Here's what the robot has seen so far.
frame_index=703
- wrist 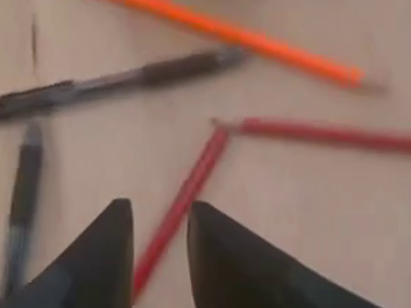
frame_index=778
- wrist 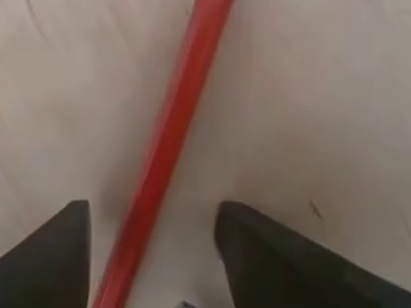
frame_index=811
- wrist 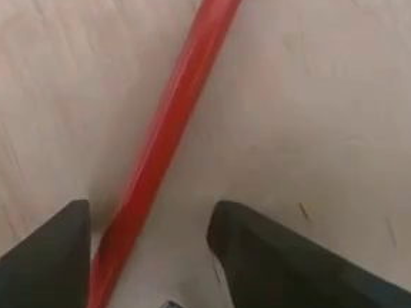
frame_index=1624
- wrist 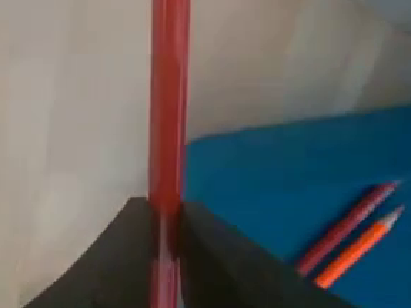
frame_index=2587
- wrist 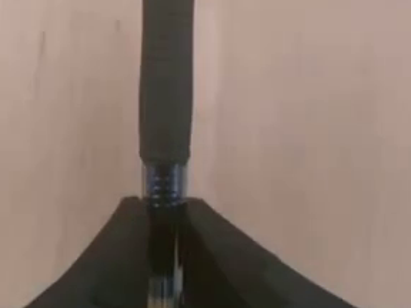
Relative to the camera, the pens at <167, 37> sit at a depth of 8.7 cm.
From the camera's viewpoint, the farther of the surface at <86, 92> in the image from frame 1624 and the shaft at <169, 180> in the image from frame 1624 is the surface at <86, 92> in the image from frame 1624.
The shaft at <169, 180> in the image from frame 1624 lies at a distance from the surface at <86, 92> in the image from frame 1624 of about 10.8 cm.
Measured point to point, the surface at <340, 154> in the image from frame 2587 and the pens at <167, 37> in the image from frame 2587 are 9.8 cm apart.
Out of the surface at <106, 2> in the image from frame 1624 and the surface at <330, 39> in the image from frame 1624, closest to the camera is the surface at <106, 2> in the image from frame 1624.
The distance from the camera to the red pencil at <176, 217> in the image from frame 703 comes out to 21.2 cm.
